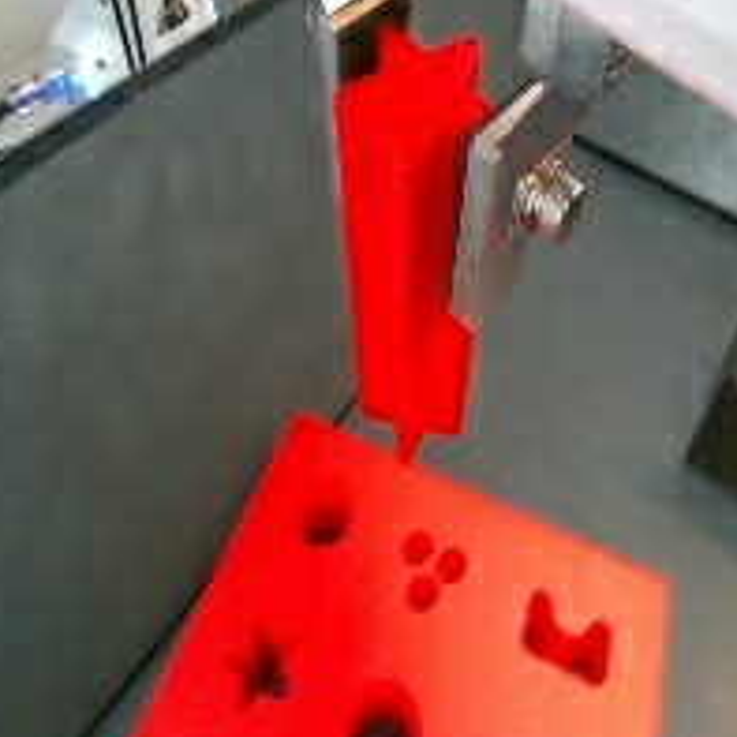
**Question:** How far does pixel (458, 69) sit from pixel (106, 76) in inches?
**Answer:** 19.6 inches or so.

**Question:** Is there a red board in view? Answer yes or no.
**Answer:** Yes.

